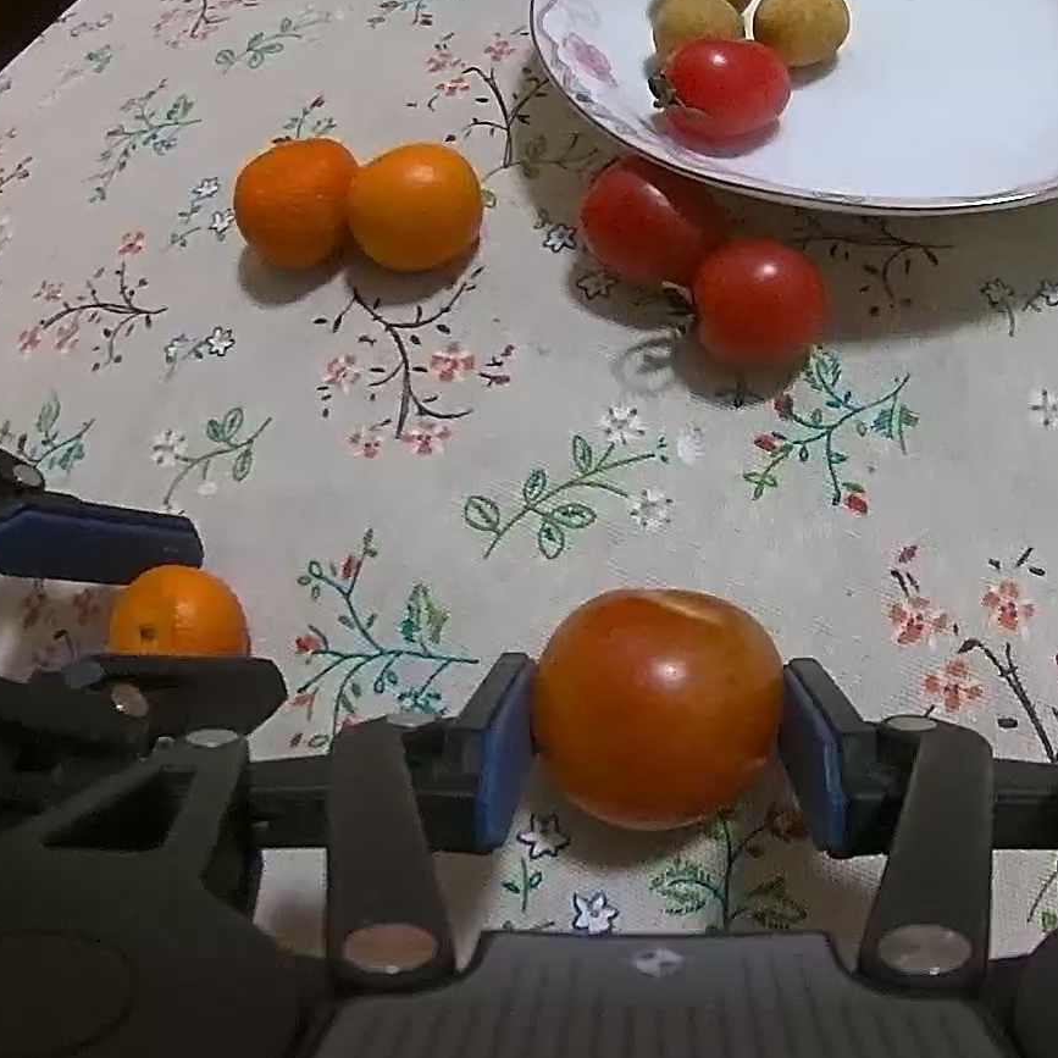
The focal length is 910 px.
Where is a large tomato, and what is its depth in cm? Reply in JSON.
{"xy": [654, 702], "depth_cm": 12.0}
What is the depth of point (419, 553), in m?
0.193
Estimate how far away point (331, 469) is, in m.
0.205
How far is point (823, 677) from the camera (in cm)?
12.6
